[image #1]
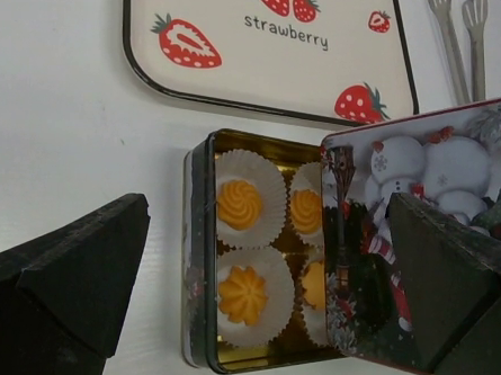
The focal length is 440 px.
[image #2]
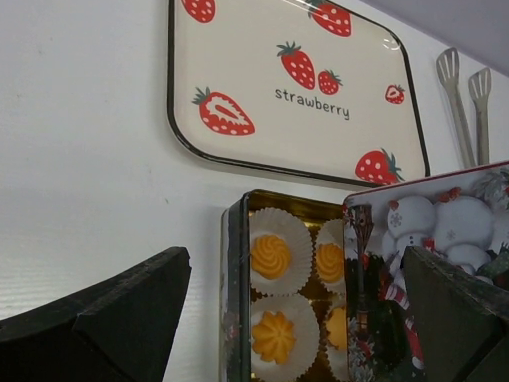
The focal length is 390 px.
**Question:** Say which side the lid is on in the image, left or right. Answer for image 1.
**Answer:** Right

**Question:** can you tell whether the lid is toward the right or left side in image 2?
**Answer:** Right

